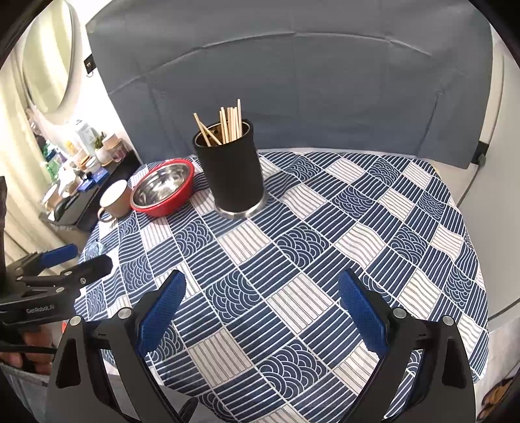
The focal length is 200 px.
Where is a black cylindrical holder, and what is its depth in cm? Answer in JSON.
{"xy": [231, 168], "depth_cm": 32.0}
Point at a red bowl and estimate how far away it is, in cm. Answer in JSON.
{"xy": [150, 197], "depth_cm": 46.4}
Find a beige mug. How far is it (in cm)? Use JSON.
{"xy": [114, 201], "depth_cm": 41.9}
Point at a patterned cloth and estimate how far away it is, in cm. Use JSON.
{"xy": [262, 339], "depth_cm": 24.8}
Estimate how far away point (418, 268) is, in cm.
25.9
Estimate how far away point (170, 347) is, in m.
0.249
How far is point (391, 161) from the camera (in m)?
0.432
